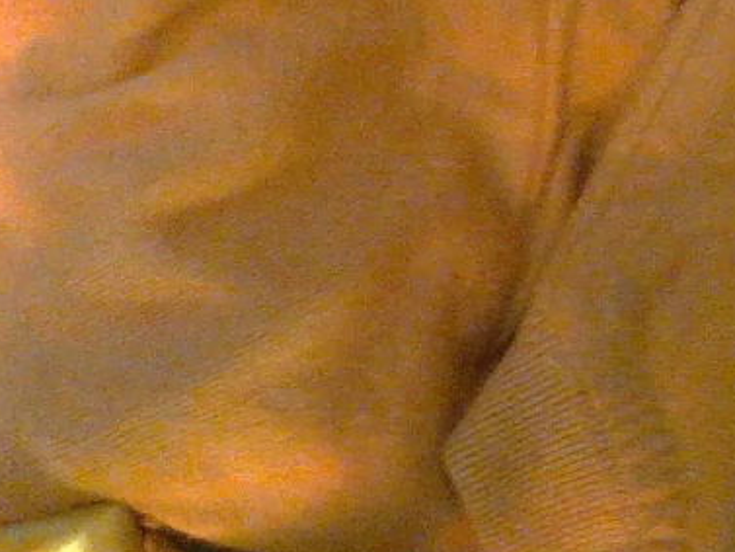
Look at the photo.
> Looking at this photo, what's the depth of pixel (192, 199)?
About 9.2 centimetres from the camera.
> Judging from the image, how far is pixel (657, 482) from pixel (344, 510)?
That's roughly 3.5 centimetres.
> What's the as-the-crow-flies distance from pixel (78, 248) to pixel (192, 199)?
Straight line: 1.5 centimetres.
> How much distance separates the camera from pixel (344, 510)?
8.7 centimetres or so.
